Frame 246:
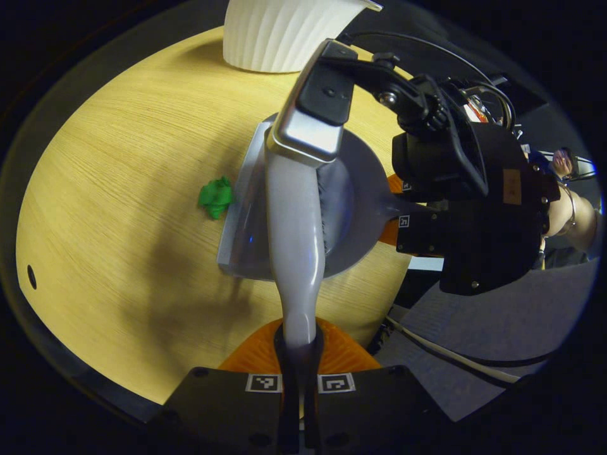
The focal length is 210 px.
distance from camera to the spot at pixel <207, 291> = 195 millimetres
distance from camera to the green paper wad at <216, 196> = 194 millimetres
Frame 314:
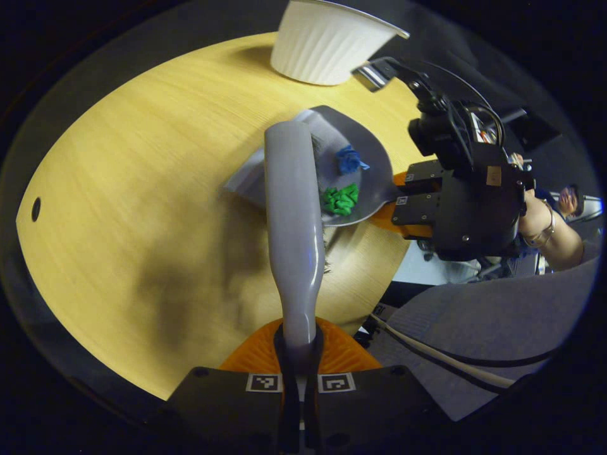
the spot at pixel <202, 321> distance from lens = 176 millimetres
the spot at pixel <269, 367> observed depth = 76 millimetres
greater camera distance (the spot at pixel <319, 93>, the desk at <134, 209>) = the spot at pixel <319, 93>
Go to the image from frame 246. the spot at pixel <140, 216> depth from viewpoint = 168 millimetres
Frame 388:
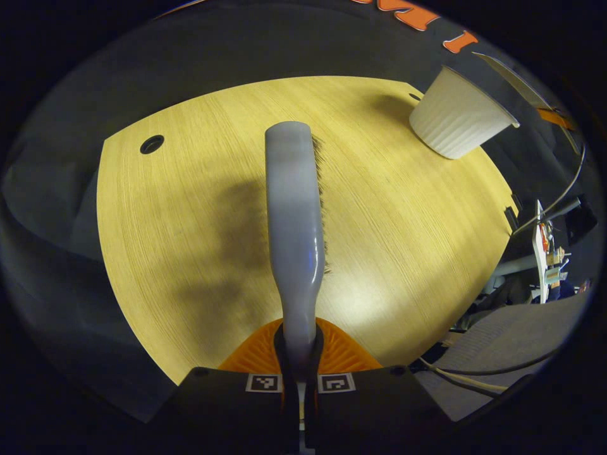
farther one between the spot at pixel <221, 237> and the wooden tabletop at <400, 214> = the wooden tabletop at <400, 214>
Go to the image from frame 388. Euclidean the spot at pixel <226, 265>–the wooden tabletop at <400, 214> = 302 millimetres
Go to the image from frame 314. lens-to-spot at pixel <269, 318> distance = 196 millimetres
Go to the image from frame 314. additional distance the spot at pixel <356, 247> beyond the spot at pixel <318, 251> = 127 millimetres
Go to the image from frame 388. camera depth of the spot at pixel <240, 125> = 345 millimetres
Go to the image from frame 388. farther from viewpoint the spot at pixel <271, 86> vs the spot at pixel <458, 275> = the spot at pixel <271, 86>
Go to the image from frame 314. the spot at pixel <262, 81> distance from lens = 239 millimetres
